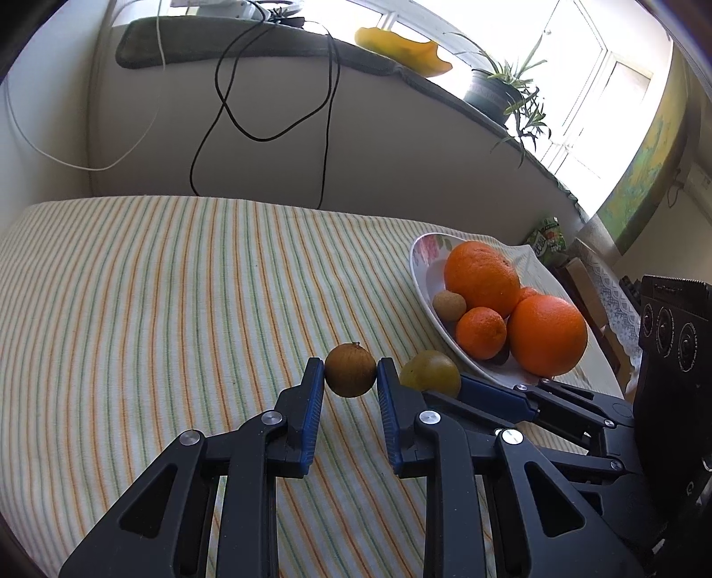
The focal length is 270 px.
### What is the distance between the striped tablecloth at pixel (x=156, y=289) and the small brown fruit at pixel (x=350, y=370), measured point to point?
[a] 12.9 centimeters
[b] 6.2 centimeters
[c] 2.9 centimeters
[a]

### For my depth test, please say which of the striped tablecloth at pixel (x=156, y=289) and the point at (x=569, y=177) is the farther object.
[a] the striped tablecloth at pixel (x=156, y=289)
[b] the point at (x=569, y=177)
[b]

### Which is nearer in depth, the small brown fruit at pixel (x=350, y=370) or the point at (x=416, y=102)?
[a] the point at (x=416, y=102)
[b] the small brown fruit at pixel (x=350, y=370)
[b]

### Work out how far the point at (x=531, y=399) is from the camera's viewpoint.
[a] 45.1 centimeters
[b] 12.2 centimeters
[c] 23.4 centimeters
[b]

